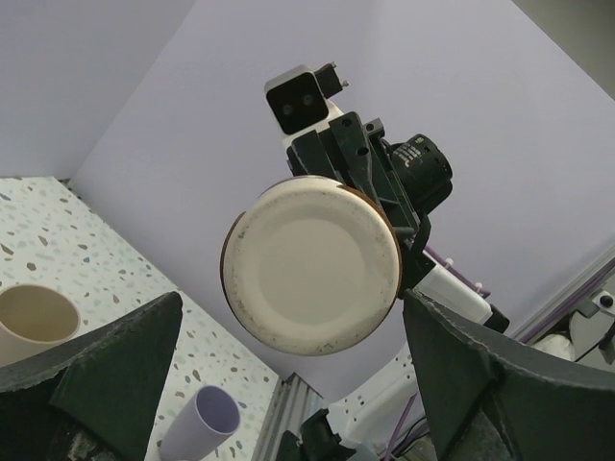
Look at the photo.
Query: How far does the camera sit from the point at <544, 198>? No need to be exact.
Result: 78 centimeters.
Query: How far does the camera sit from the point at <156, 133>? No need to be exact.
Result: 88 centimeters.
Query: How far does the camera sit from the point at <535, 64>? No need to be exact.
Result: 74 centimeters.
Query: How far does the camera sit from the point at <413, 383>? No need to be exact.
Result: 57 centimeters.
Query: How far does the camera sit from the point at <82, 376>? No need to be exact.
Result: 8 centimeters.
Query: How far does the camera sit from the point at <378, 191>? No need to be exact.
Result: 27 centimeters.
